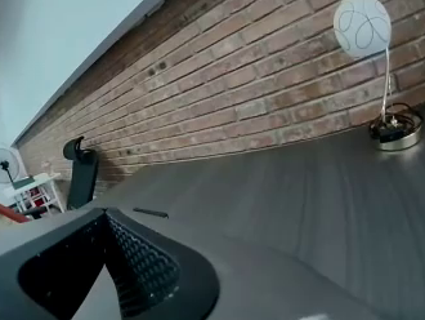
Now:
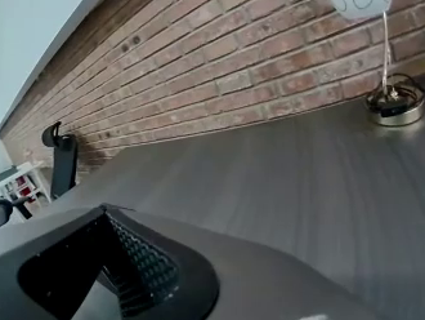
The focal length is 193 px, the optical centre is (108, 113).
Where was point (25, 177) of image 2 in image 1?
[40, 188]
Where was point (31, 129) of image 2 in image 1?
[52, 141]
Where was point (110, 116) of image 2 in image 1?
[131, 135]
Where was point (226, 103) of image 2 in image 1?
[243, 128]
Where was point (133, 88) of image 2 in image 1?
[156, 109]
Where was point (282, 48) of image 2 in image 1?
[295, 79]
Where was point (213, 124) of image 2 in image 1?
[230, 147]
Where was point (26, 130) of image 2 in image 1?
[46, 142]
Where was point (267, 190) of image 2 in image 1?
[276, 204]
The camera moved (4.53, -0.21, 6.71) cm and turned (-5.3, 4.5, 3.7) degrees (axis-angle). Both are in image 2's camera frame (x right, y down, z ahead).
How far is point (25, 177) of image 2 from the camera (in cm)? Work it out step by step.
Same point in image 1: (40, 188)
Lens distortion: too large to triangulate
Depth by eye: about 241.3 cm
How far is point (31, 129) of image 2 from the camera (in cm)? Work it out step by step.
Same point in image 1: (52, 141)
Lens distortion: small
Without the rotation = (52, 141) rotated by (5.3, -4.5, -3.7) degrees = (37, 128)
Shift in x = 37 - 31 = 6 px, too small to triangulate
Depth by eye: about 213.3 cm
